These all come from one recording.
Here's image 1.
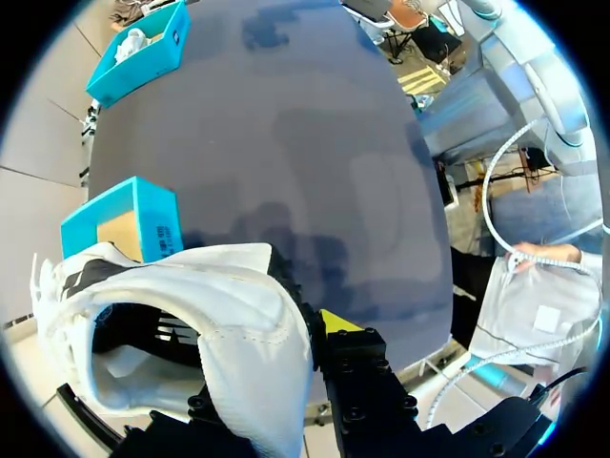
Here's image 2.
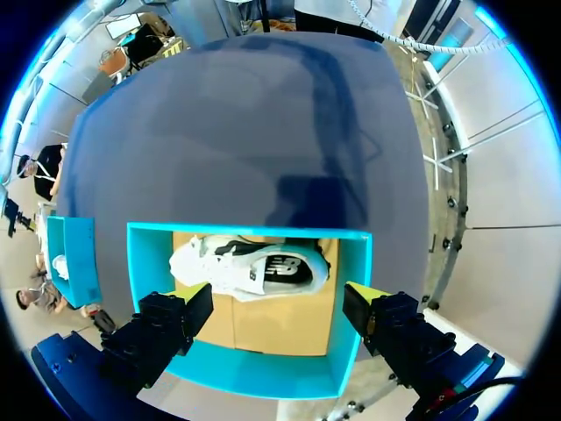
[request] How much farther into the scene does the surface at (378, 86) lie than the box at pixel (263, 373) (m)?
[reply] about 0.092 metres
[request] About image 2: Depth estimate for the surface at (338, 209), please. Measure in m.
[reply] about 0.351 metres
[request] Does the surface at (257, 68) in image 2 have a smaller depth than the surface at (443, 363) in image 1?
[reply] yes
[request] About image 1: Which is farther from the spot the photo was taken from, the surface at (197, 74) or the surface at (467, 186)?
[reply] the surface at (467, 186)
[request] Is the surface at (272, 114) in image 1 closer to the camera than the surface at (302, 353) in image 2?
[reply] no
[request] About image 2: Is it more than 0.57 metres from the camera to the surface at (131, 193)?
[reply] no
